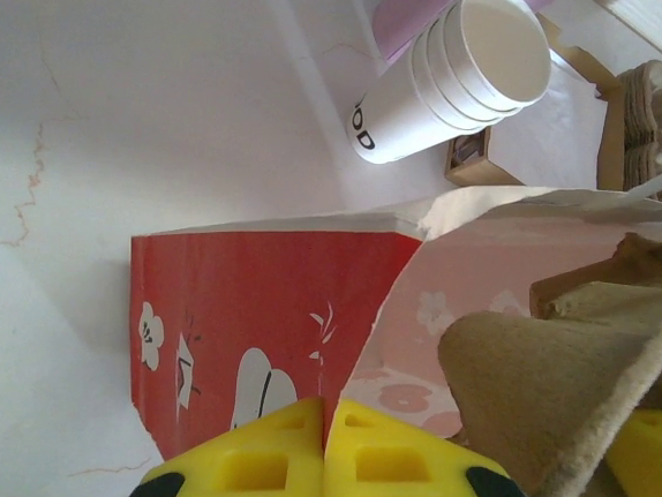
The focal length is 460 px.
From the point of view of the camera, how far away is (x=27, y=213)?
285 mm

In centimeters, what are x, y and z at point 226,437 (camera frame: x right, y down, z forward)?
(-1.7, 3.1, 7.3)

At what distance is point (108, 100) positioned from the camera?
32.2cm

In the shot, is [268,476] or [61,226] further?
[61,226]

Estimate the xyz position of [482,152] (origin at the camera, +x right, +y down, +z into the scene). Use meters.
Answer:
(0.144, -0.091, 0.436)

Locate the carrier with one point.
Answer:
[548,381]

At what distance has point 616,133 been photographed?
57.0 cm

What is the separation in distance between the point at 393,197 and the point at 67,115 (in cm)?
27.8

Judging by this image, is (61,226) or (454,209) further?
(61,226)

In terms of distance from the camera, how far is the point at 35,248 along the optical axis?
0.28 meters

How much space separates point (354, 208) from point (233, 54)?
0.546 feet

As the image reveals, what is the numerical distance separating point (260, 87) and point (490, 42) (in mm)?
187

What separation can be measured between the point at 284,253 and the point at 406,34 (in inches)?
15.39

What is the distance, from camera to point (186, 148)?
345 mm

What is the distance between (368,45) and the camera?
0.46 m

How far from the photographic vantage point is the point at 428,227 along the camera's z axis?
0.08 meters

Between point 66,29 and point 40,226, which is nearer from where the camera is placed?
point 40,226

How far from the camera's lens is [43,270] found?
284 mm
